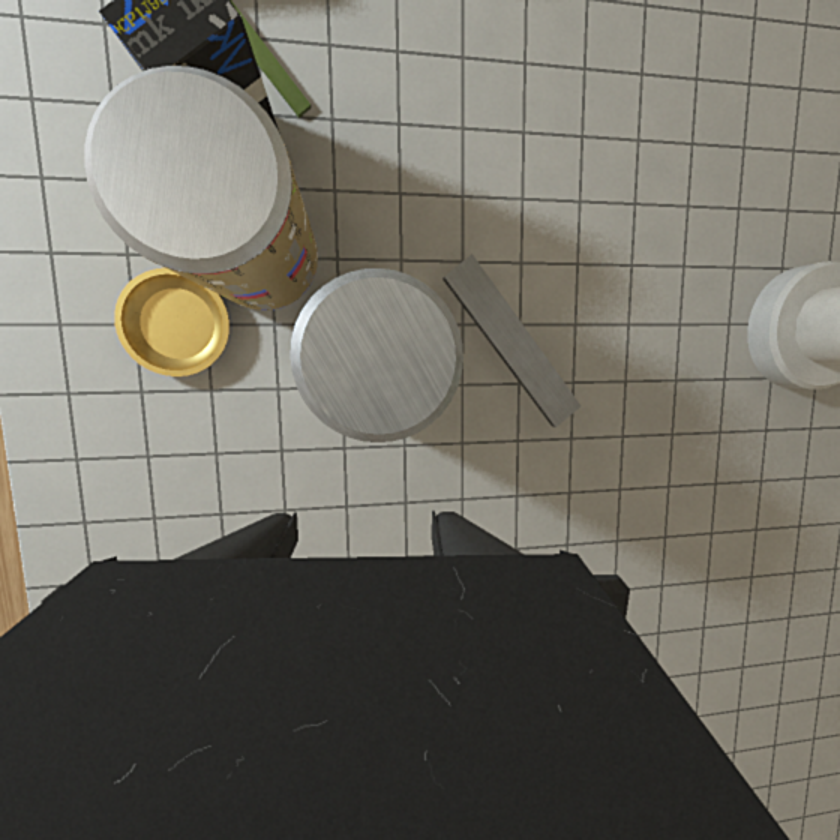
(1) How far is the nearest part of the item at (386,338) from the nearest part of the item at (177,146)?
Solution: approx. 2.3 cm
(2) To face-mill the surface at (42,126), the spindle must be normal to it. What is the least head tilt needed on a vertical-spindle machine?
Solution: approx. 0°
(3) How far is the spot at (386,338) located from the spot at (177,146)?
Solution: approx. 9.2 cm
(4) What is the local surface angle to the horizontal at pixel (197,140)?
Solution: approx. 0°
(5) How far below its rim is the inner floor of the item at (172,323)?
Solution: approx. 0.7 cm
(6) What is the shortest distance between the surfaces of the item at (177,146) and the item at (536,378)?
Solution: approx. 7.9 cm
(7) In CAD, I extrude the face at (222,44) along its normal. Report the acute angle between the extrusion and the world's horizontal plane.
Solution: approx. 0°
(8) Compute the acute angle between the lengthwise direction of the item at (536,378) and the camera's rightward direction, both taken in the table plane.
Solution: approx. 51°
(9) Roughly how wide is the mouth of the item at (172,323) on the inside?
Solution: approx. 5.5 cm
